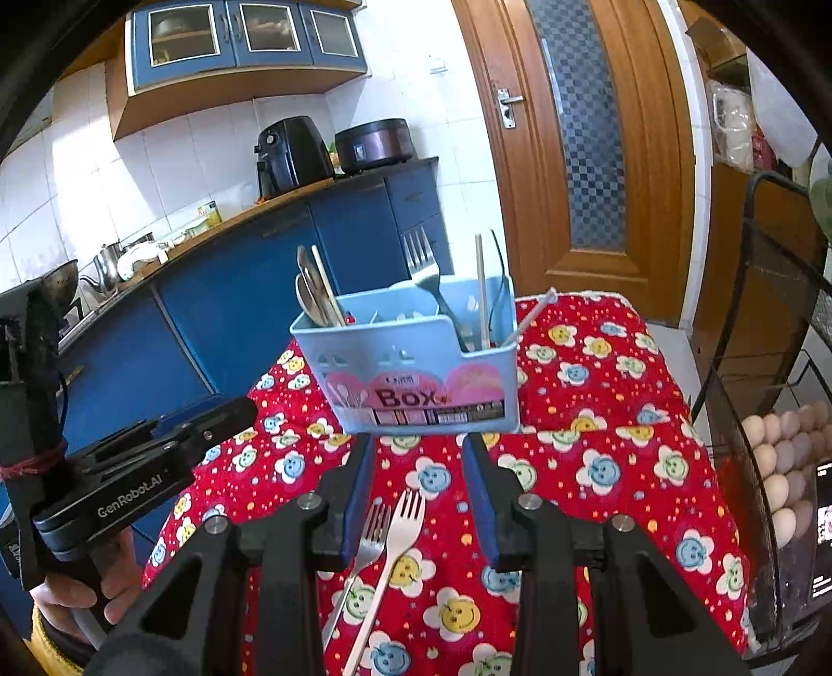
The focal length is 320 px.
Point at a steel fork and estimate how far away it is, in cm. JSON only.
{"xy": [371, 545], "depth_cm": 22.7}
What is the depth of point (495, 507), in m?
0.08
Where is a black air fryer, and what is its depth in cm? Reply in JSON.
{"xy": [293, 156], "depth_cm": 82.4}
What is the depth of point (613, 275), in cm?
117.1
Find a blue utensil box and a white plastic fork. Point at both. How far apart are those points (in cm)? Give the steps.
Blue utensil box: at (394, 372), depth ≈ 25.6 cm
White plastic fork: at (405, 527), depth ≈ 23.4 cm
Gap in the image plane ≈ 12.6 cm
Depth gap = 25.6 - 23.4 = 2.2 cm
Total distance = √(gap in the image plane² + depth gap²) = √(12.6² + 2.2²) = 12.8 cm
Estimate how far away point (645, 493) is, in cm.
19.2
